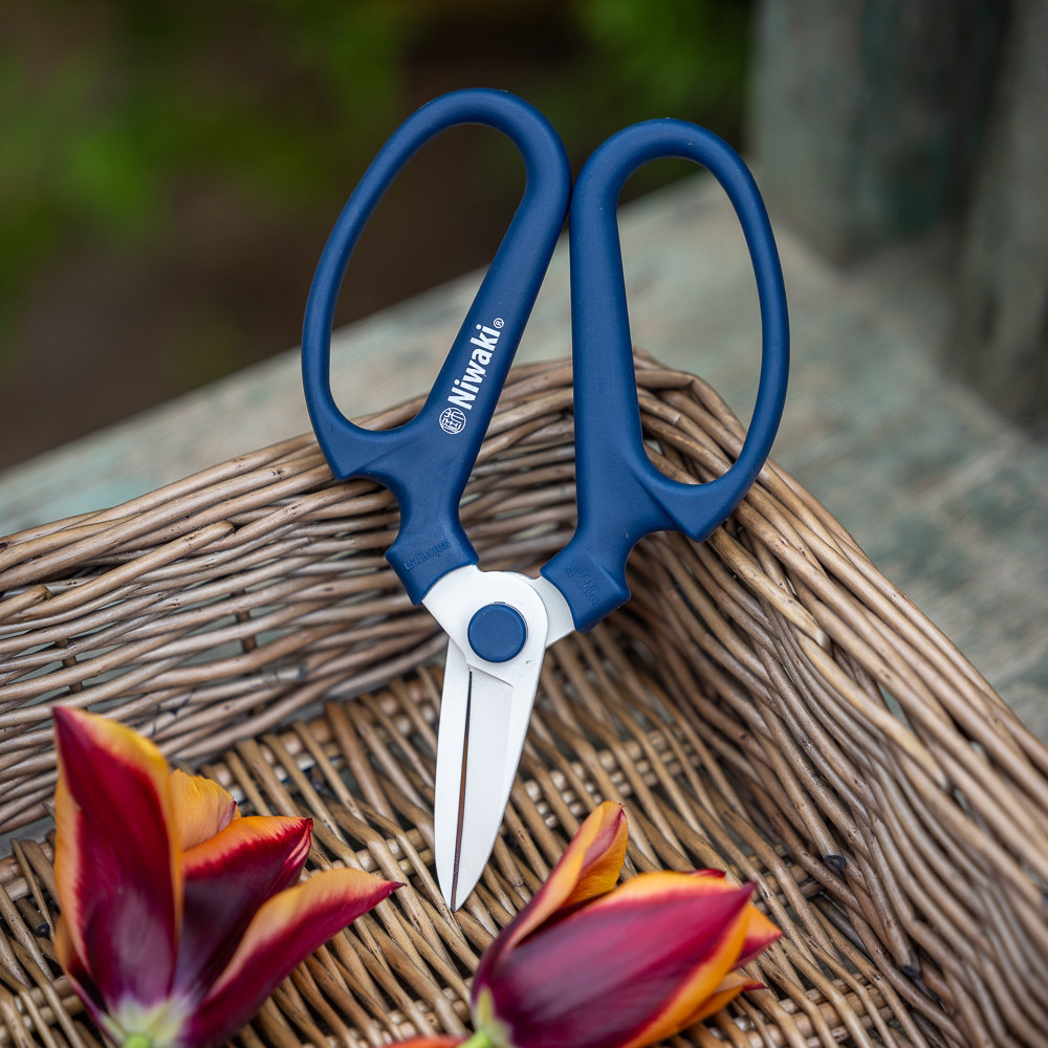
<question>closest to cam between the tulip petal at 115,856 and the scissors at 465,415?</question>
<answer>tulip petal</answer>
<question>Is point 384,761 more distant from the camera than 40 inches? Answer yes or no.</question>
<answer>no</answer>
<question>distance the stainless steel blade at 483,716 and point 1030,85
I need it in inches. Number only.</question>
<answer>8.3</answer>
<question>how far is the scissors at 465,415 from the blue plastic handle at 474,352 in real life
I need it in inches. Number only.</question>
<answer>0.5</answer>
